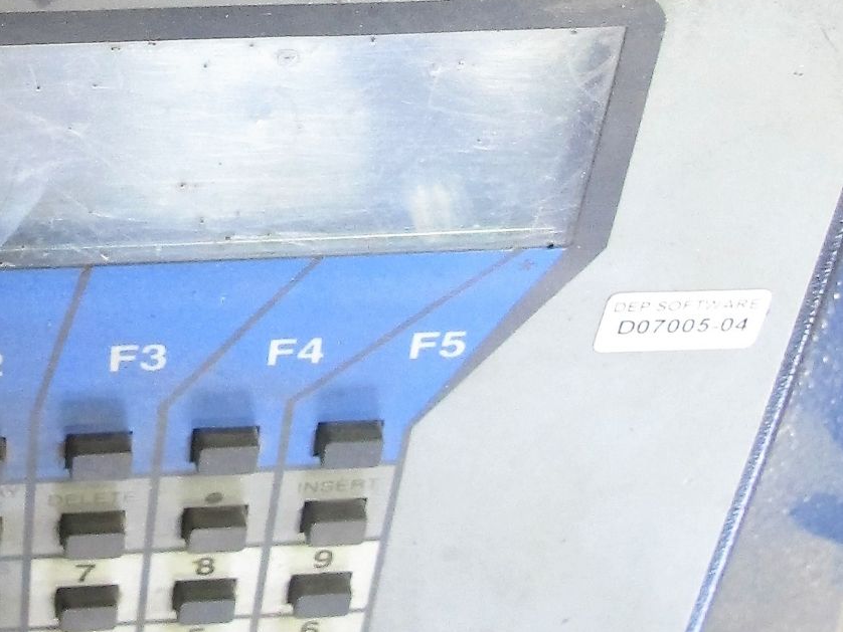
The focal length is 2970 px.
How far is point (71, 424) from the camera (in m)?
0.465
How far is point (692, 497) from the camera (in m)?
0.487
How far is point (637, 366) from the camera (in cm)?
47.0
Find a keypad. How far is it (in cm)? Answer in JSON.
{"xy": [78, 621], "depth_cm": 48.0}
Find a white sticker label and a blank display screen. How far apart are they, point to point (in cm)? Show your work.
White sticker label: pixel (681, 322), depth ~ 46.5 cm
Blank display screen: pixel (101, 150), depth ~ 43.8 cm
Difference in the image plane ~ 9.6 cm
Depth difference = 46.5 - 43.8 = 2.7 cm
Straight-line distance = sqrt(difference in the image plane**2 + depth difference**2) = sqrt(9.6**2 + 2.7**2) = 10.0 cm
